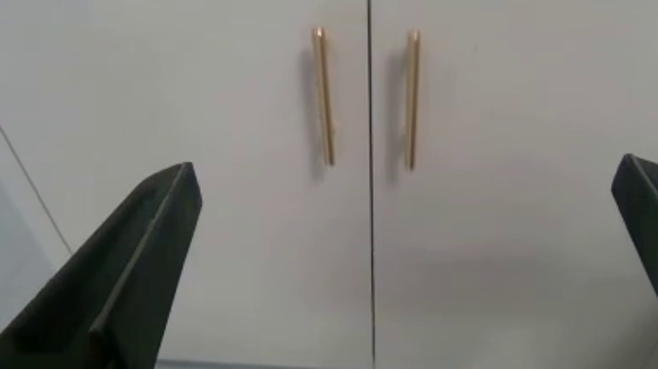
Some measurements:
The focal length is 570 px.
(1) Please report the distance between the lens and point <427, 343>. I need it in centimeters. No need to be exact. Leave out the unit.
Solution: 80
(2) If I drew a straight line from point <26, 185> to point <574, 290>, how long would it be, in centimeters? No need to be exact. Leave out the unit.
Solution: 66
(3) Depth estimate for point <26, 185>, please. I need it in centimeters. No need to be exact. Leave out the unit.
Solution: 66
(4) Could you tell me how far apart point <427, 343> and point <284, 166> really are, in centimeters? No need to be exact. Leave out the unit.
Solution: 37
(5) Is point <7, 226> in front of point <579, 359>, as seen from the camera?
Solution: Yes.
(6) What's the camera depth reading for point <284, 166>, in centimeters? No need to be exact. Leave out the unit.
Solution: 60
